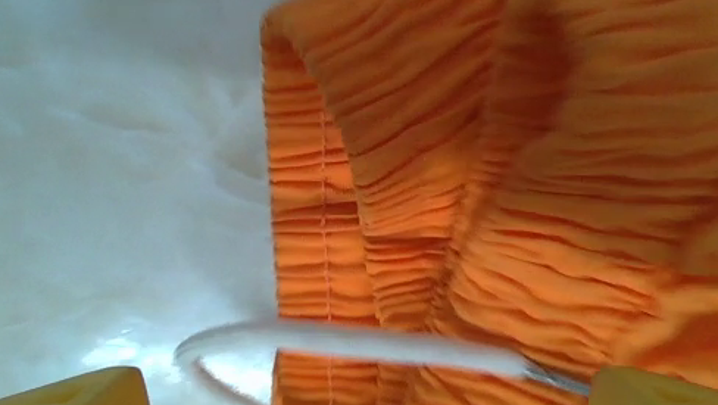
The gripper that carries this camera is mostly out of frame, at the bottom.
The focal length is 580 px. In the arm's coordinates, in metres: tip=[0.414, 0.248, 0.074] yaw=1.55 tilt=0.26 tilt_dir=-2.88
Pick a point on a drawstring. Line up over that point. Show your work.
Drawstring: pixel (336, 348)
Where the gripper would land: (381, 285)
Error right in the picture ≈ -0.009 m
Error up in the picture ≈ -0.007 m
Picture right, in the arm's axes = (cos(yaw), sin(yaw)) = (cos(1.55), sin(1.55)) = (0.021, 1.000)
Picture up, in the arm's axes = (-sin(yaw), cos(yaw)) = (-1.000, 0.021)
Move = error right * picture right + error up * picture up = -0.009 * (0.021, 1.000) + (-0.007) * (-1.000, 0.021) = (0.007, -0.009) m
Target = tip + move = (0.414, 0.248) + (0.007, -0.009) = (0.421, 0.239) m
Length of the move = sqrt(0.007^2 + (-0.009)^2) = 0.011 m
Lined up to begin with (within 0.02 m)? 0.011 < 0.02, so yes
